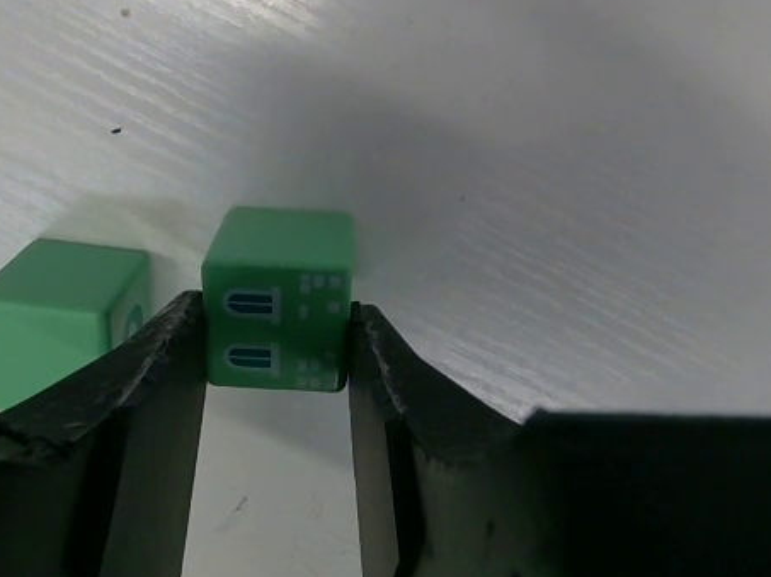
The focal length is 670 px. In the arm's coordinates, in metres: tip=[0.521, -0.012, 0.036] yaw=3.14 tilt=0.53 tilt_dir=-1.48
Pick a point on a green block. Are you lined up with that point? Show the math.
Green block: at (63, 303)
Spot straight below the gripper: (277, 312)
Error right in the picture ≈ -0.044 m
Error up in the picture ≈ 0.005 m
Picture right, in the arm's axes = (cos(yaw), sin(yaw)) = (cos(3.14), sin(3.14)) = (-1.000, 0.002)
Picture up, in the arm's axes = (-sin(yaw), cos(yaw)) = (-0.002, -1.000)
Move = error right × picture right + error up × picture up = -0.044 × (-1.000, 0.002) + 0.005 × (-0.002, -1.000) = (0.044, -0.005) m
Target = tip + move = (0.521, -0.012) + (0.044, -0.005) = (0.565, -0.017) m
Length of the move = √(0.044² + (-0.005)²) = 0.044 m
Lined up (within 0.02 m)? 0.044 ≥ 0.02, so no
